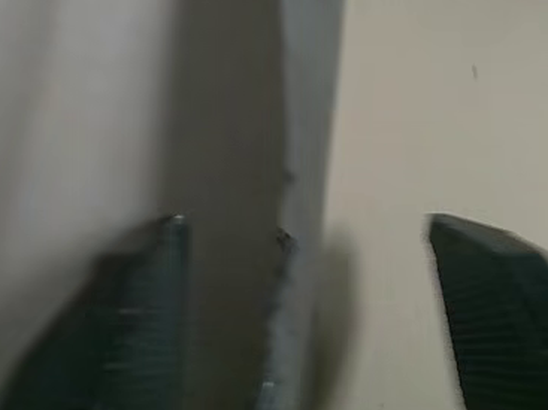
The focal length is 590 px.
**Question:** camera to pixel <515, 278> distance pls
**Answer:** Approx. 76 mm.

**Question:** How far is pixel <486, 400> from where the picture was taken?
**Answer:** Approx. 81 mm.

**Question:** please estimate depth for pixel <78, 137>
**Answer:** Approx. 121 mm.

